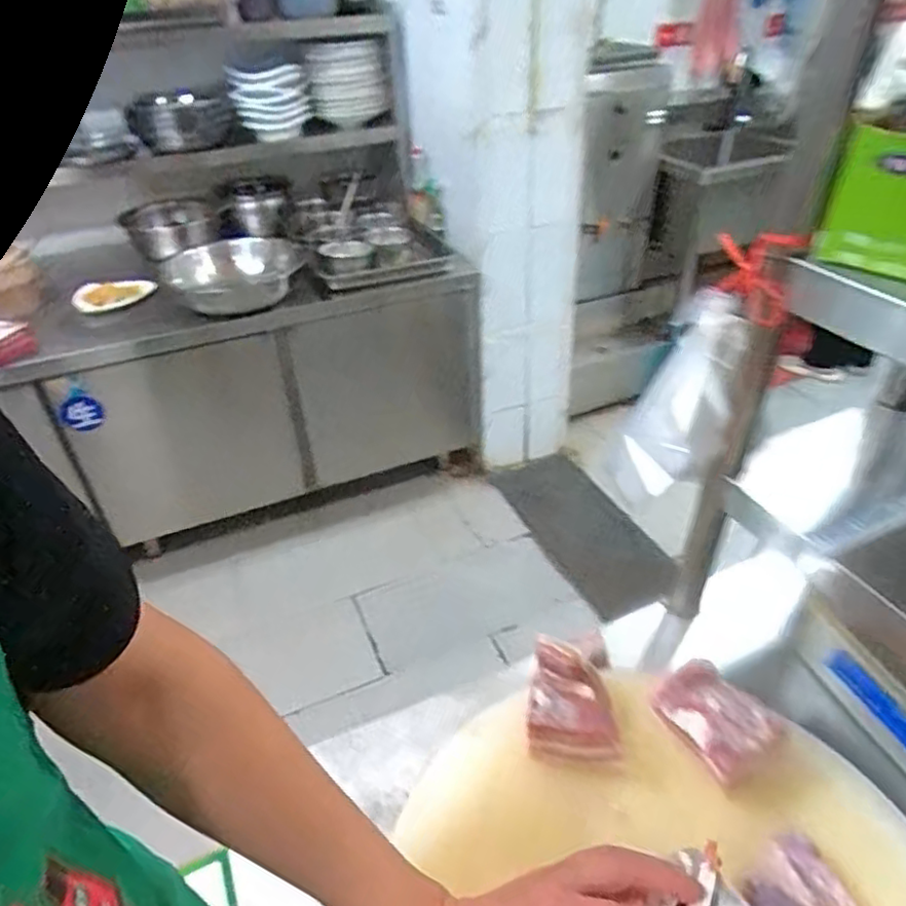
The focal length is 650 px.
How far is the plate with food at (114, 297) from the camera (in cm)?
171.8
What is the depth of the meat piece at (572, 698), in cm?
61.8
